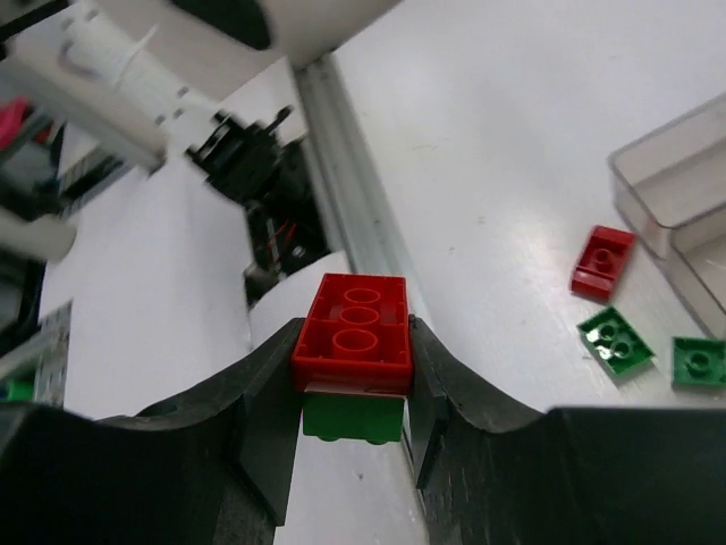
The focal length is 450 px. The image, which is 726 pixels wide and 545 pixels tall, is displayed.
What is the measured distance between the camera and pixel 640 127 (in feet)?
1.326

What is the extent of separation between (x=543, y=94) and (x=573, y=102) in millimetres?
34

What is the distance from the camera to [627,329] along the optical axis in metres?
0.336

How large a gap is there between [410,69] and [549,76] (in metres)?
0.184

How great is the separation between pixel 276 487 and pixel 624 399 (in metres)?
0.318

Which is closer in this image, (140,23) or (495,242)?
(495,242)

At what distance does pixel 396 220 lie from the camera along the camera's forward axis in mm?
497

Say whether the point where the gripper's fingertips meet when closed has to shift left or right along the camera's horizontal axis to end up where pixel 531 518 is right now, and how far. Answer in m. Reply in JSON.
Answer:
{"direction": "right", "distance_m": 0.020}

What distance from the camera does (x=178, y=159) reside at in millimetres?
767

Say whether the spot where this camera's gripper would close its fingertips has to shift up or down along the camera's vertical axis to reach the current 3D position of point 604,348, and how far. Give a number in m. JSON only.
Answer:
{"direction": "down", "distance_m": 0.041}

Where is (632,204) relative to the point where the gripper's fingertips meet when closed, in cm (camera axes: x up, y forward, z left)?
(6.9, 19.6, -20.9)

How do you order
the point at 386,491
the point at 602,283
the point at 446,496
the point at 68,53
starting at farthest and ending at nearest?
the point at 68,53, the point at 386,491, the point at 602,283, the point at 446,496

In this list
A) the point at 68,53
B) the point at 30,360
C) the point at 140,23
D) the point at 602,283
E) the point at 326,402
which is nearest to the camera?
the point at 326,402

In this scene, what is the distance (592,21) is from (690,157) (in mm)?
200

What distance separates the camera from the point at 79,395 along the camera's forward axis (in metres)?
0.651

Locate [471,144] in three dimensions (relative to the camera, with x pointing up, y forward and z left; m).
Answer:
(0.136, 0.486, -0.107)

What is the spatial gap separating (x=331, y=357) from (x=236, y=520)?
0.166 feet

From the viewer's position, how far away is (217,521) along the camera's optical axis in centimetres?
7.1

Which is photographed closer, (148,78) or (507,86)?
(148,78)

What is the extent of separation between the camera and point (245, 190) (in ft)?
1.555

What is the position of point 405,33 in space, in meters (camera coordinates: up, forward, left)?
(0.325, 0.610, -0.045)

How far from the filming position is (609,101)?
428mm

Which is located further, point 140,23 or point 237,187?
point 140,23

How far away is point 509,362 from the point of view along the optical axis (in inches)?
15.06

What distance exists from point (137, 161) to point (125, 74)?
0.399 metres

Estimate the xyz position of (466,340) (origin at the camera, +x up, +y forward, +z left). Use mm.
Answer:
(-65, 408, -86)

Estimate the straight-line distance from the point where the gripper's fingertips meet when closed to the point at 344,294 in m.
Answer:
0.011
